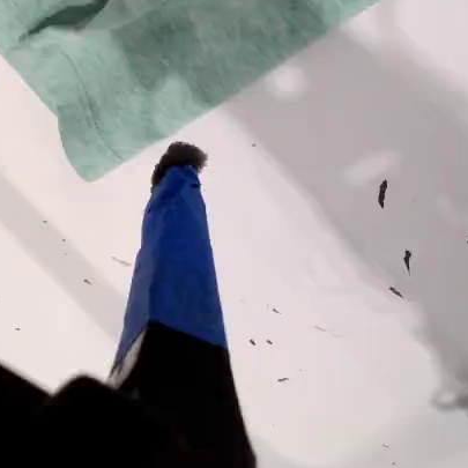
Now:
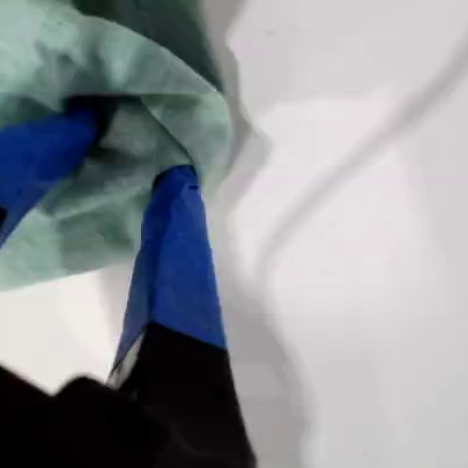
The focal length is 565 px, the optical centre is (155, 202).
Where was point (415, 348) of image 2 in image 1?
out of view
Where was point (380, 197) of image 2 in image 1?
out of view
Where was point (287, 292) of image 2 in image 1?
out of view
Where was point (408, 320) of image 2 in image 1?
out of view
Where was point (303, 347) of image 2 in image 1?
out of view
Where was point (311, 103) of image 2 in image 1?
out of view
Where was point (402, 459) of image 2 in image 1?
out of view
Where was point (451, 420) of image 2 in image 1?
out of view
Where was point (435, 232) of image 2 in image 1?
out of view
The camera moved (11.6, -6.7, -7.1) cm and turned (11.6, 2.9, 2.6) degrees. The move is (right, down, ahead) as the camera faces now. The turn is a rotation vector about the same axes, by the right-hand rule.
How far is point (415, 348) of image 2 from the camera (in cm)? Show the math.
Match in image 1: out of view, so can't triangulate
Depth ≈ 22.1 cm
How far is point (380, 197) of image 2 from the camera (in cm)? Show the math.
Match in image 1: out of view, so can't triangulate
Depth ≈ 19.9 cm
